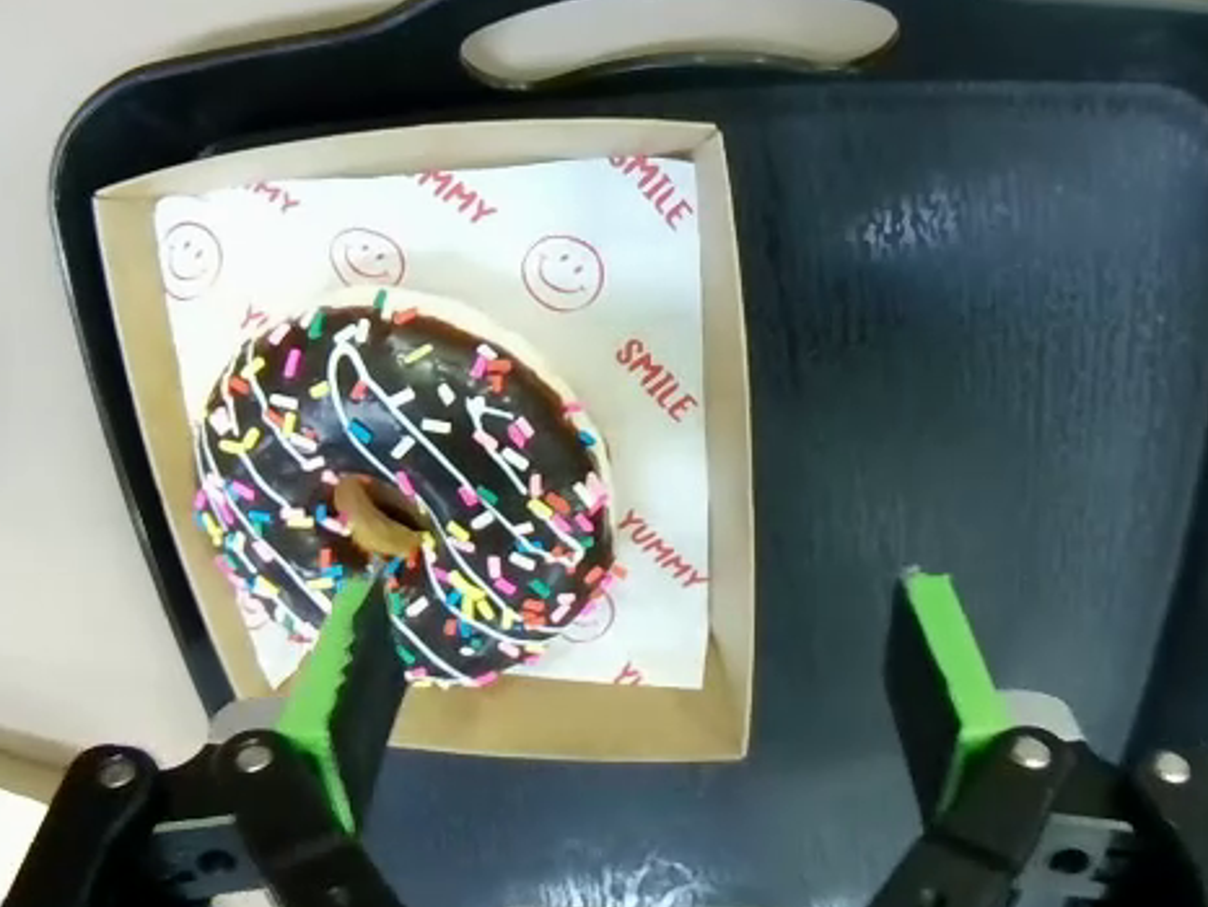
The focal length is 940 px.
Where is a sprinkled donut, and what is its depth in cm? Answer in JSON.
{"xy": [382, 395], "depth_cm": 17.6}
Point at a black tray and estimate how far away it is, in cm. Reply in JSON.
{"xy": [1045, 231], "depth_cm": 18.7}
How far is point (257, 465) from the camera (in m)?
0.182
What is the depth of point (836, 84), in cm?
18.2
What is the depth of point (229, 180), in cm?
17.1
